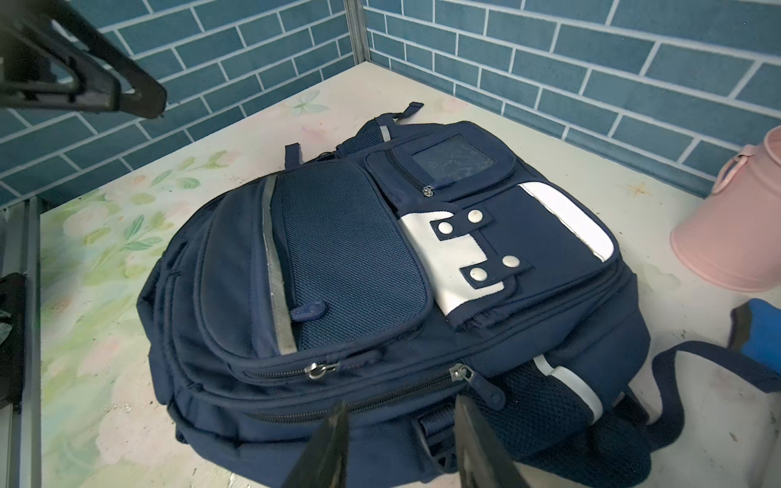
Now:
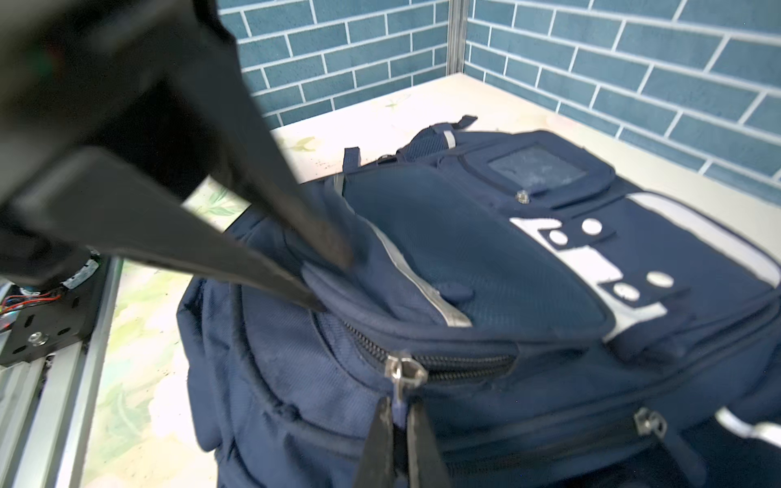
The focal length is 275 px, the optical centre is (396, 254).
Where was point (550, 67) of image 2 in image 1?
[441, 52]
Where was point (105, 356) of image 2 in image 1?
[41, 410]
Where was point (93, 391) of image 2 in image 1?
[36, 444]
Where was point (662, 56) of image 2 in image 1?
[519, 40]
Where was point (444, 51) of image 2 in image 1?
[348, 41]
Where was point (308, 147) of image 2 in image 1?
[220, 164]
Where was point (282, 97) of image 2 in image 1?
[185, 112]
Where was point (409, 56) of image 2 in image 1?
[312, 51]
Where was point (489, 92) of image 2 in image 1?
[395, 79]
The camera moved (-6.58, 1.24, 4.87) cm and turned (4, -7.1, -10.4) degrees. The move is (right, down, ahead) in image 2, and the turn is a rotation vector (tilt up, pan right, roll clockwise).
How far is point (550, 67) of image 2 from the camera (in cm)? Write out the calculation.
In image 1: (441, 52)
Lens distortion: small, but non-square pixels can throw off triangulation
Depth ≈ 52.4 cm
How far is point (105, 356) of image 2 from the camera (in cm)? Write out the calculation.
In image 1: (41, 410)
Lens distortion: small, but non-square pixels can throw off triangulation
Depth ≈ 26.4 cm
